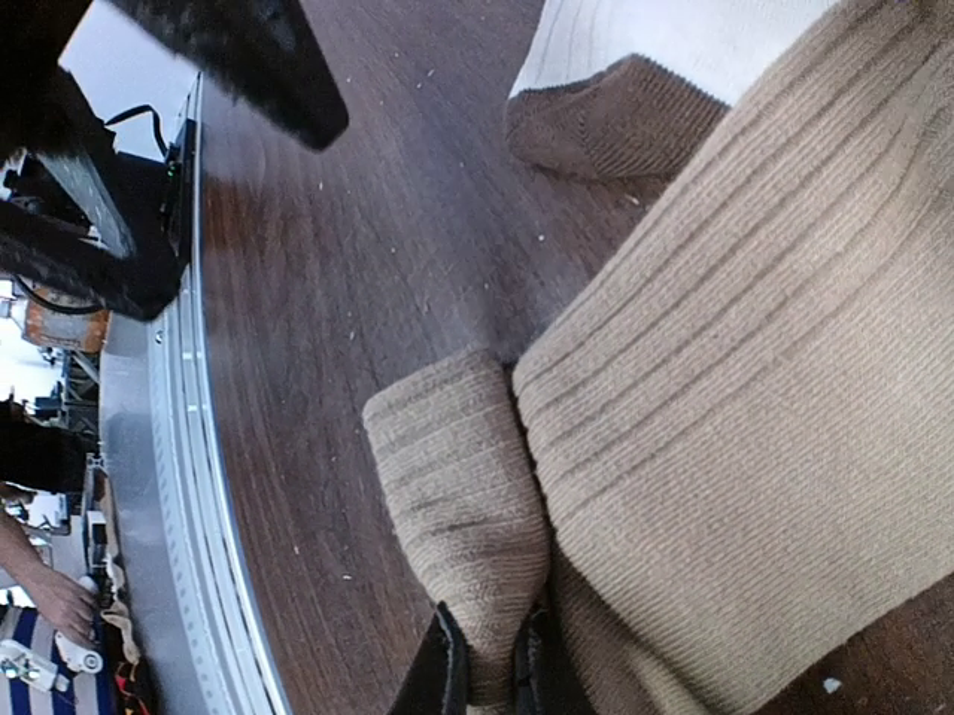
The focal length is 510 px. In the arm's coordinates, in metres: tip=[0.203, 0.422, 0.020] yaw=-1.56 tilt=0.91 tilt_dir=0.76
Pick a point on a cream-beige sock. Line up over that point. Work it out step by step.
Cream-beige sock: pixel (686, 37)
Spot straight below the gripper: (523, 613)
Gap right in the image ≈ 0.053 m
Gap up in the image ≈ 0.109 m
Image right, in the arm's axes = (cos(yaw), sin(yaw)) = (cos(-1.56), sin(-1.56)) = (0.011, -1.000)
Image up, in the arm's axes = (-sin(yaw), cos(yaw)) = (1.000, 0.011)
Move = gap right · image right + gap up · image up = 0.053 · (0.011, -1.000) + 0.109 · (1.000, 0.011) = (0.110, -0.052) m
New position = tip + move = (0.203, 0.422) + (0.110, -0.052) = (0.313, 0.370) m
Distance to move = √(0.110² + (-0.052)²) = 0.122 m
Already lined up (within 0.02 m)? 0.122 ≥ 0.02, so no
